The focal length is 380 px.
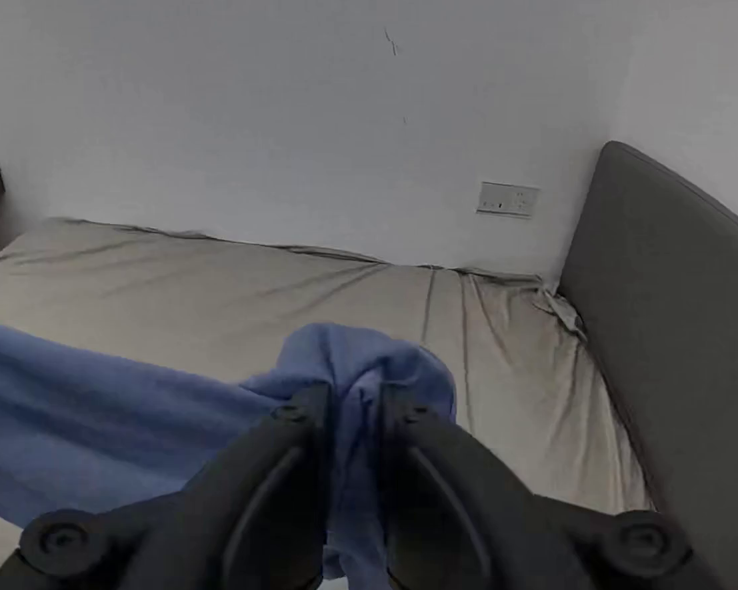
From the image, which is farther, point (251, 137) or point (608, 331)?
point (251, 137)

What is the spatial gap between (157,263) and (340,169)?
24.78 inches

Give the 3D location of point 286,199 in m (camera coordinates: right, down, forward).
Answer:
(-0.249, -0.283, 1.093)

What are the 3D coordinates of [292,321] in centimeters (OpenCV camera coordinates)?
(-19.0, 6.7, 93.6)

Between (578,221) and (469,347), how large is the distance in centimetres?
56.5

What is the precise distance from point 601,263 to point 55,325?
1466 millimetres

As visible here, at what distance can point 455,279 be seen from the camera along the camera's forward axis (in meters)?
1.151

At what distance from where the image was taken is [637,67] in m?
0.743

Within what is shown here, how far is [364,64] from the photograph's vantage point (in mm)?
841

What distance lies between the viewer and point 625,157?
0.803 metres

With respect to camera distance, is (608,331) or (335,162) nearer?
(608,331)

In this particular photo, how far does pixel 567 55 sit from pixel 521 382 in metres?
0.848

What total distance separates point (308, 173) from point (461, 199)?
45.2 cm

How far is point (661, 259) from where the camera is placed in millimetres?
664

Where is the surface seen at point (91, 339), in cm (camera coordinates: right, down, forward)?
(-67.6, 13.4, 77.3)

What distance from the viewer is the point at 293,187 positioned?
3.498 ft

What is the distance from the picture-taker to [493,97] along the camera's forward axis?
2.867 feet

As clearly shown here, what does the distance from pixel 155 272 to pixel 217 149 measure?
16.18 inches

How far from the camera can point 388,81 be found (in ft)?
2.841

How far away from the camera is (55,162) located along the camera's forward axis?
3.376ft

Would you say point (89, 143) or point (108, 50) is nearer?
point (108, 50)
